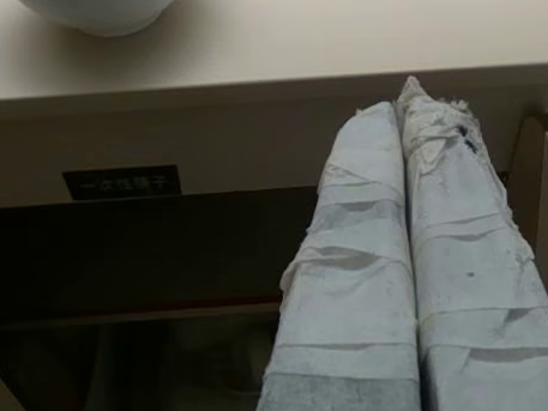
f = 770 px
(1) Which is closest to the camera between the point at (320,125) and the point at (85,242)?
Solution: the point at (320,125)
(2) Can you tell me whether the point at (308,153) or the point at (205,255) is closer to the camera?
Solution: the point at (308,153)
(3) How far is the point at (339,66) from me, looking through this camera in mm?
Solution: about 403 mm
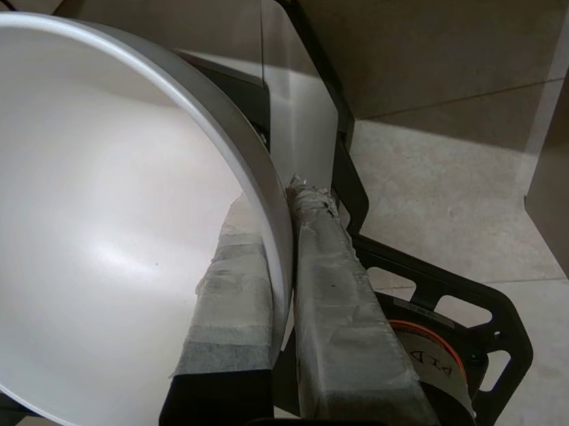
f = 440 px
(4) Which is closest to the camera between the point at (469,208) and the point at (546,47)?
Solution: the point at (546,47)
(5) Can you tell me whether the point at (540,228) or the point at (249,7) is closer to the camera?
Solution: the point at (249,7)
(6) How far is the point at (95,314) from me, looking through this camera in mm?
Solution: about 145 mm
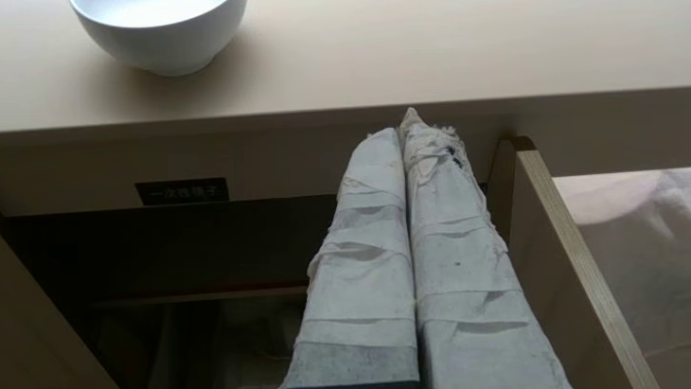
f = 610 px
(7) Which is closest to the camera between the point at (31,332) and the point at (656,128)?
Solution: the point at (656,128)
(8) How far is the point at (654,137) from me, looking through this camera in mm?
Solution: about 453 mm
